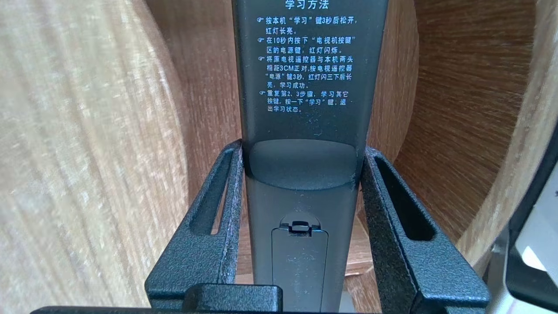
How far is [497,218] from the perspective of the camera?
16.5 cm

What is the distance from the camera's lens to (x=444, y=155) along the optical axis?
0.21 meters

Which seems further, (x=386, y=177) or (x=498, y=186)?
(x=498, y=186)

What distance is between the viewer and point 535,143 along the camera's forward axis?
14.8 centimetres

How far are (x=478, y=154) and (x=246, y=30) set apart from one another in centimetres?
16.4

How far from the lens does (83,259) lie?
6.88 inches

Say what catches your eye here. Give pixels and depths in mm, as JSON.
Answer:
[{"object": "remote", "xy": [305, 66], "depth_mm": 95}]

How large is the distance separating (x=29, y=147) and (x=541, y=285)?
0.41m

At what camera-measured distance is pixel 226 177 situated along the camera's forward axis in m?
0.10

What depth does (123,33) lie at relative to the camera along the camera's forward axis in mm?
143

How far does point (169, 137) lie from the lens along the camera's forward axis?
15.9 centimetres

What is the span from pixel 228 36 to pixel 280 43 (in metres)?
0.16

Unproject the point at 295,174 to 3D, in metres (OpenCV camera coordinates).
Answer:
(0.006, 0.005, 0.111)

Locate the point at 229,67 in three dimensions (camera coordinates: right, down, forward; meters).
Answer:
(-0.042, -0.081, 0.245)

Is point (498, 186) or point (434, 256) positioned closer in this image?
point (434, 256)

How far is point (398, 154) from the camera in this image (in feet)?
0.86

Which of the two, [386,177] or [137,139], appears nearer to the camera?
[386,177]

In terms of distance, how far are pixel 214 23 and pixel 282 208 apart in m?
0.19
